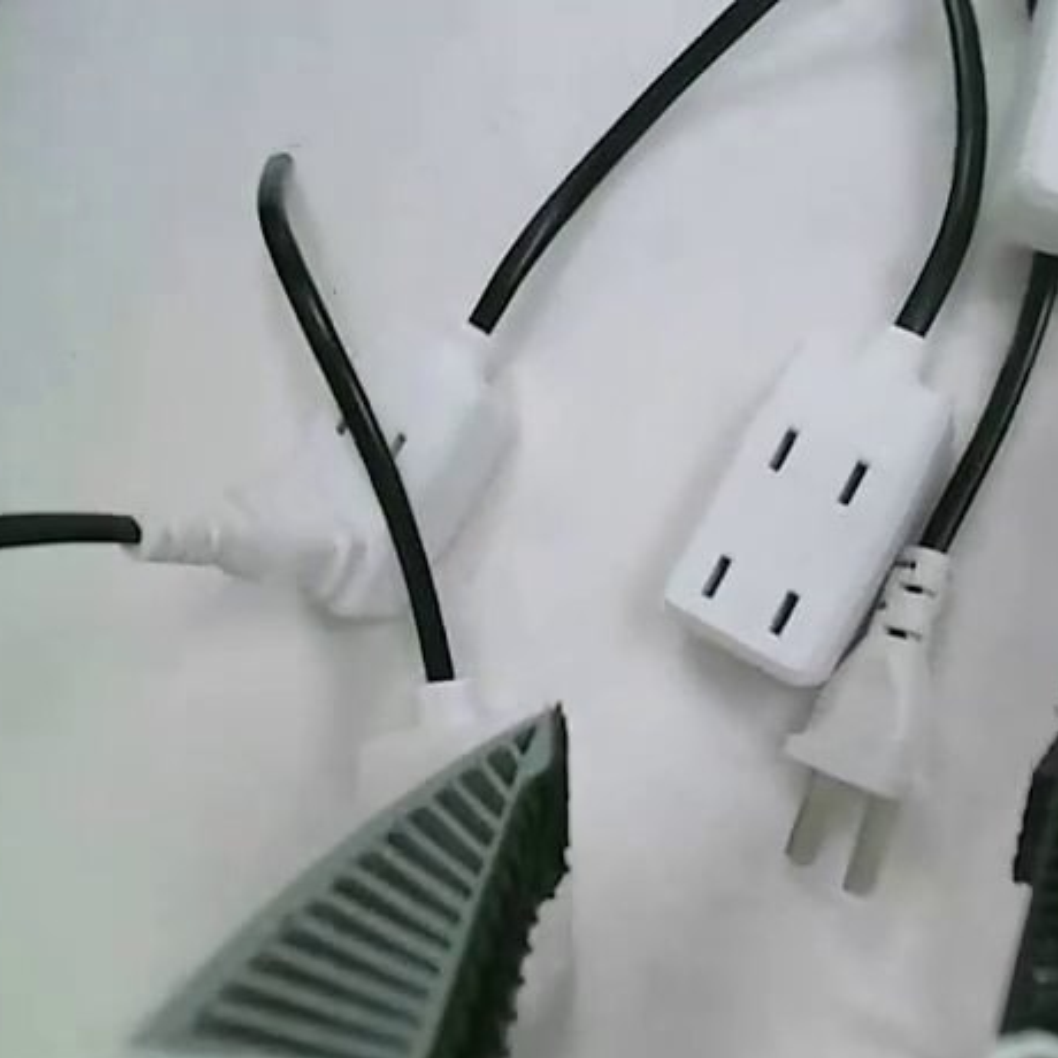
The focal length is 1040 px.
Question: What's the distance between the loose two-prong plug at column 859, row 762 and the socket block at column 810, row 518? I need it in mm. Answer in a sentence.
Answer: The distance from the loose two-prong plug to the socket block is 36 mm.

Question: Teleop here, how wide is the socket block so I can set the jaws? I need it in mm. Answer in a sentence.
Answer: The width across the socket block works out to 28 mm.

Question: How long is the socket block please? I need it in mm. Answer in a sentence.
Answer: Tip to tip, the socket block measures about 53 mm.

